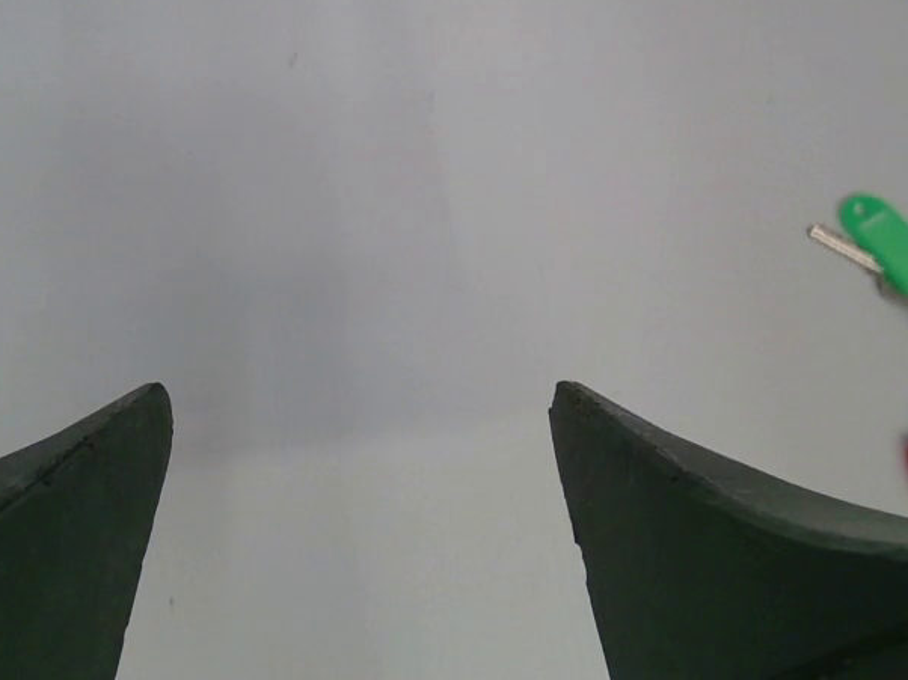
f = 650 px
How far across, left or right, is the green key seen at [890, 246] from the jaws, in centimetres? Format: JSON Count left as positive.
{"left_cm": -20.9}
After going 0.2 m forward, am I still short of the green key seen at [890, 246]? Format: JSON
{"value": false}
